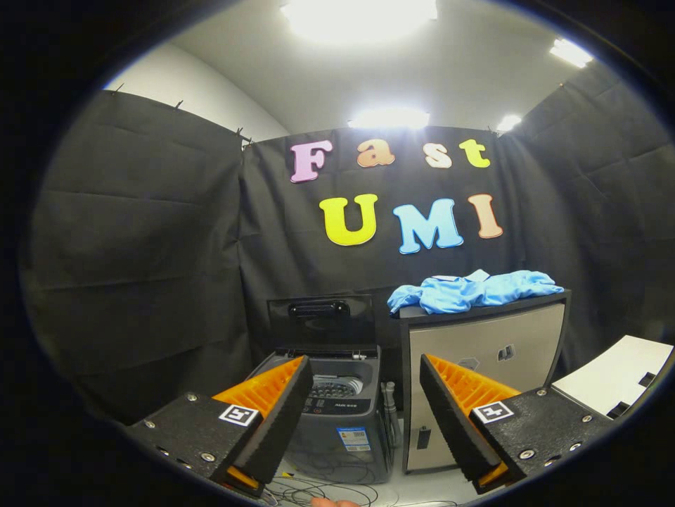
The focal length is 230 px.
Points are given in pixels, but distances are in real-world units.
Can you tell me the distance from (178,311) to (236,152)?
3.492 ft

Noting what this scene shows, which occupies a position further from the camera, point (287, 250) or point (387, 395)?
point (287, 250)

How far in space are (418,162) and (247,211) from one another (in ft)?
3.450

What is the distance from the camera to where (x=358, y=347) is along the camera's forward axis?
674mm

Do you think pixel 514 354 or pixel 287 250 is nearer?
pixel 514 354

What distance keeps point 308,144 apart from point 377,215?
0.700 meters

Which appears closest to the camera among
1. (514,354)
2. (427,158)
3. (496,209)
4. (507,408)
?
(507,408)

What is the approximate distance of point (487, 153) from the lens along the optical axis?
1.172 m

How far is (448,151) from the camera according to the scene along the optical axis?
4.024 feet

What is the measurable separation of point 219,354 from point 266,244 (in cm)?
68.0

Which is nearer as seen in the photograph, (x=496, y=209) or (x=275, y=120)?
(x=496, y=209)

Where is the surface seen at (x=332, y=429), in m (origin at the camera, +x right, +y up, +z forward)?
(-0.031, -0.430, 0.355)

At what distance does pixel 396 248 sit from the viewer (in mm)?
1199

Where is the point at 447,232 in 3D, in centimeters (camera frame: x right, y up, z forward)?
(59.3, 13.6, 114.7)

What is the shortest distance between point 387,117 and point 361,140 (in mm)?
1662

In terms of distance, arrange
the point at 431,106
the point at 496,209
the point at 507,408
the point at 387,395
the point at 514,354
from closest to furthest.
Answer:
the point at 507,408
the point at 514,354
the point at 387,395
the point at 496,209
the point at 431,106

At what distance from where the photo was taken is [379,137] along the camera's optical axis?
1309 millimetres

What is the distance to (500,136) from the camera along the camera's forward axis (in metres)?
1.146

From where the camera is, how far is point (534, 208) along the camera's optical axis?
3.065ft

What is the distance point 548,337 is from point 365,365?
19.66 inches

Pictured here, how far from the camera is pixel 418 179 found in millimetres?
1229

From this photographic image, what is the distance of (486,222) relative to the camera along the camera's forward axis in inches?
43.54

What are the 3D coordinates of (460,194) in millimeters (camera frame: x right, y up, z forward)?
(704, 405, 1164)
